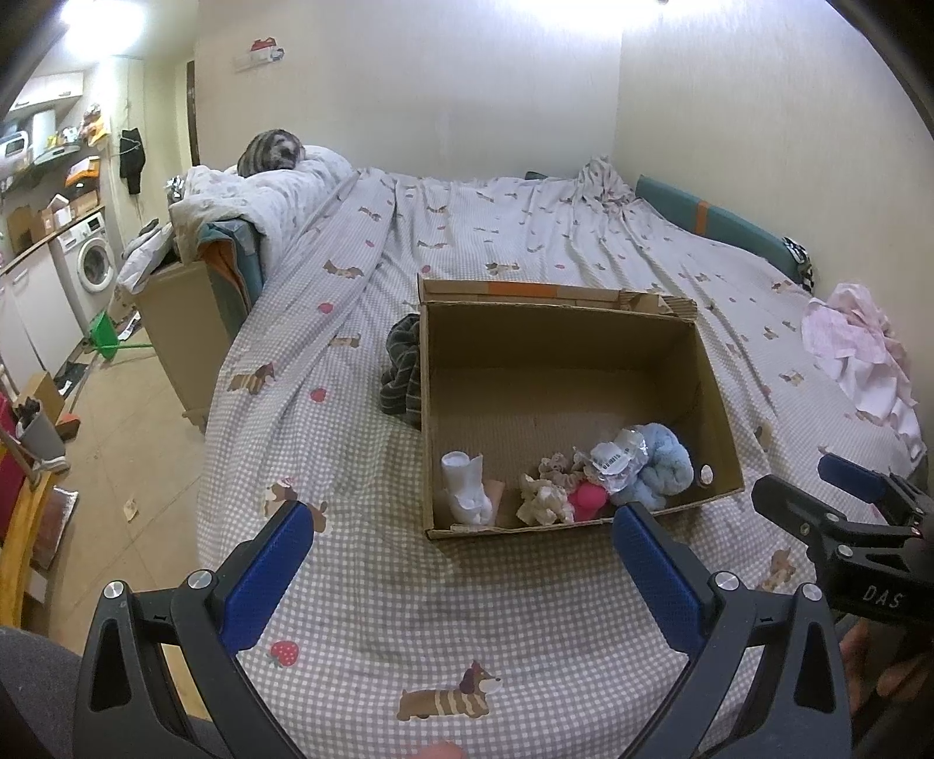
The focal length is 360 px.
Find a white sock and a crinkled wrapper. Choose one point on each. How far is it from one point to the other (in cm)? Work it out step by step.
White sock: pixel (463, 487), depth ≈ 27.5 cm
Crinkled wrapper: pixel (613, 460), depth ≈ 29.8 cm
Difference in the image plane ≈ 13.5 cm
Depth difference = 29.8 - 27.5 = 2.3 cm
Total distance = √(difference in the image plane² + depth difference²) = √(13.5² + 2.3²) = 13.7 cm
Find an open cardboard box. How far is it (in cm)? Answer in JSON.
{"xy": [575, 333], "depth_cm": 34.0}
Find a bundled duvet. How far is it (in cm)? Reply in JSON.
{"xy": [262, 198], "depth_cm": 49.1}
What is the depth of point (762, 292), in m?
0.78
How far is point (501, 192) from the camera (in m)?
1.24
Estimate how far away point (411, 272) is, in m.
0.71
